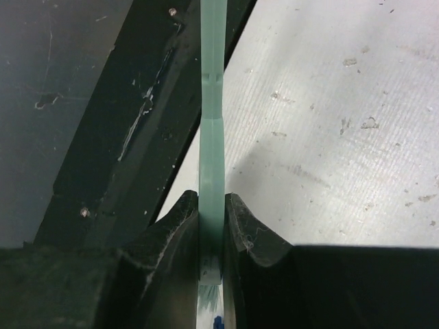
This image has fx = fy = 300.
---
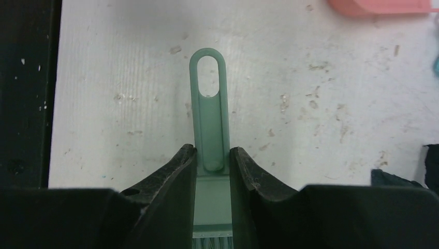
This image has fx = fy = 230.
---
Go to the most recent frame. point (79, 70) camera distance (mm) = 212
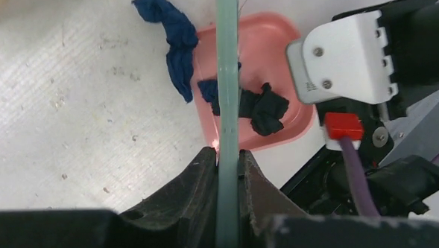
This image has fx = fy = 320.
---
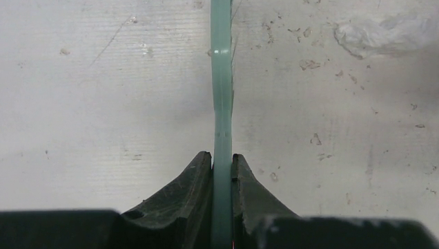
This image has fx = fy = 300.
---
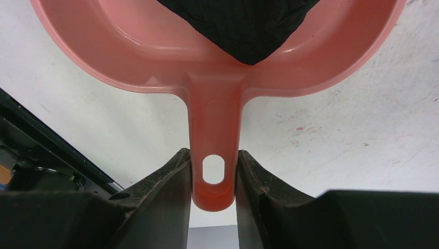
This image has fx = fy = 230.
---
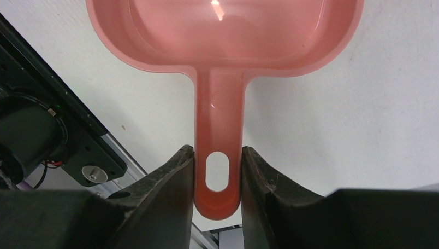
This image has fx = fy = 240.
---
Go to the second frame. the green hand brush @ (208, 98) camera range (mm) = 139
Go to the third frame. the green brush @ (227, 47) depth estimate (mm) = 124
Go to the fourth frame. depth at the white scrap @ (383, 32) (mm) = 303
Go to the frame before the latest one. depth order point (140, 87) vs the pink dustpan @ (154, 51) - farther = pink dustpan @ (154, 51)
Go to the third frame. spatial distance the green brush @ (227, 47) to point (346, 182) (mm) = 330
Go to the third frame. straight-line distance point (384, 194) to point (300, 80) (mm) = 194
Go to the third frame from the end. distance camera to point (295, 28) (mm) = 297
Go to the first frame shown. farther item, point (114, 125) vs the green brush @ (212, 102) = point (114, 125)
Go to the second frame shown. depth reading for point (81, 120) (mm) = 216
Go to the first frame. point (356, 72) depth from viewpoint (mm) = 268
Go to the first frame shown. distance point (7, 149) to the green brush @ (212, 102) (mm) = 374
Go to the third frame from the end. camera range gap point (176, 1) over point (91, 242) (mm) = 253
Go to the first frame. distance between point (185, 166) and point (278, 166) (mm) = 93
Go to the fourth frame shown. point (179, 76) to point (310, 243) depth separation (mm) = 265
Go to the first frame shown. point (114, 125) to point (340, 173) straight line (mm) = 240
